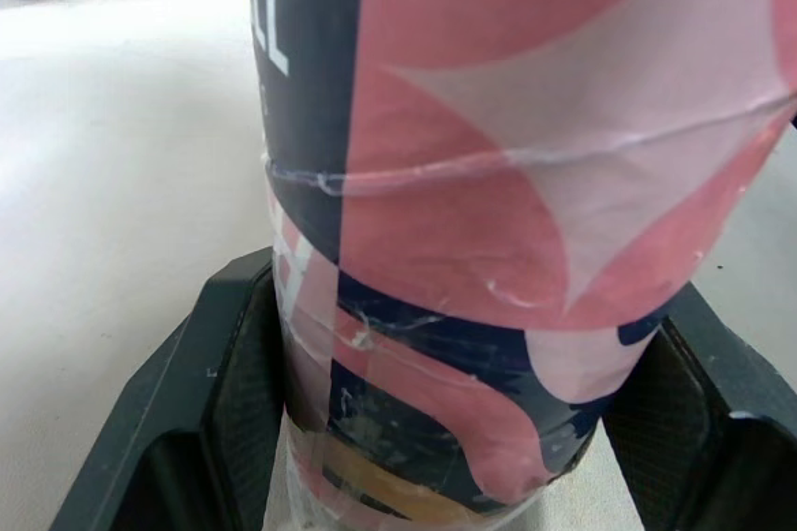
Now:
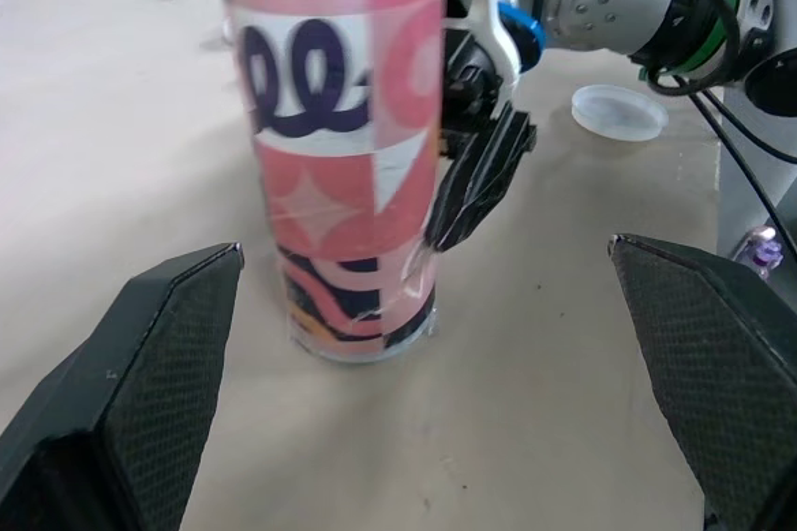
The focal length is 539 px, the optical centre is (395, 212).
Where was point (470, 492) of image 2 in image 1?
out of view
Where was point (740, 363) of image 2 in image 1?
on the gripper
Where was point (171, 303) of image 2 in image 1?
on the gripper
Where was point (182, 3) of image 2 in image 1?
out of view
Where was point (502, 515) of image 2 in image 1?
out of view
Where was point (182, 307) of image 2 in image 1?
on the gripper
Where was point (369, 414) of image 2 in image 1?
out of view
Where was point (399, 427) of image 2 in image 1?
out of view
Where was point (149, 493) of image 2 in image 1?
on the gripper
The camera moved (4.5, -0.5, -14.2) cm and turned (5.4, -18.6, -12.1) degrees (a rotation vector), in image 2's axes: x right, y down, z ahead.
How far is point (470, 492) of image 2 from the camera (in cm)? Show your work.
Same point in image 1: out of view, so can't triangulate
Depth ≈ 17.1 cm
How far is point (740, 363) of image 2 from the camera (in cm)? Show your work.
Same point in image 1: it moves with the camera, so can't triangulate
Depth ≈ 6.6 cm
